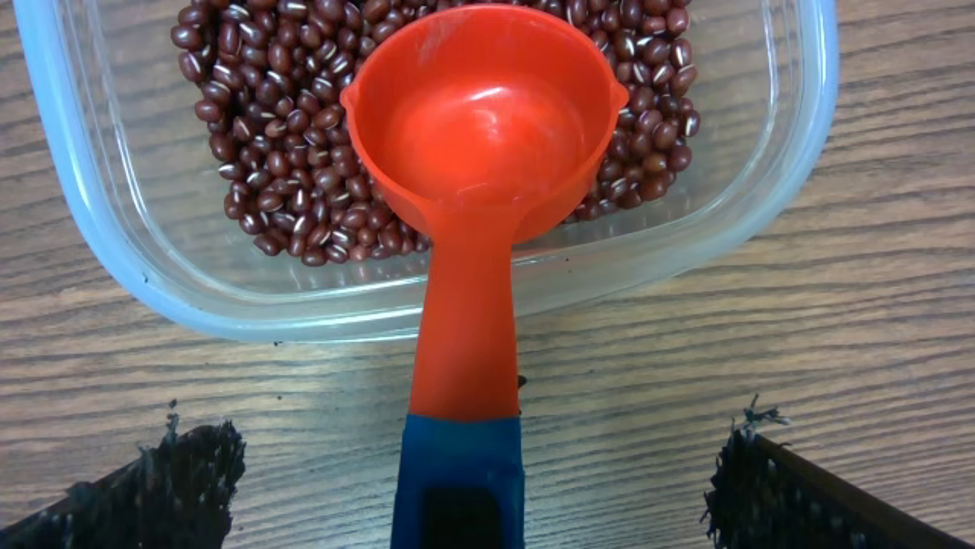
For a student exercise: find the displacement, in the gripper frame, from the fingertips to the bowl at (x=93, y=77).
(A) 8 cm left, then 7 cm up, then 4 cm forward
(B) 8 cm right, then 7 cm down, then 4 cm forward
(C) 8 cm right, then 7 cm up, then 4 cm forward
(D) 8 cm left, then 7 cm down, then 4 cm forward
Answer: (A)
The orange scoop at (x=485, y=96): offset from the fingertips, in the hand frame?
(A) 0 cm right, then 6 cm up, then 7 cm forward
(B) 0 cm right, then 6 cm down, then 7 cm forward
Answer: (A)
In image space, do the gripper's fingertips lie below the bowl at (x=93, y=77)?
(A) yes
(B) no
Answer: (A)
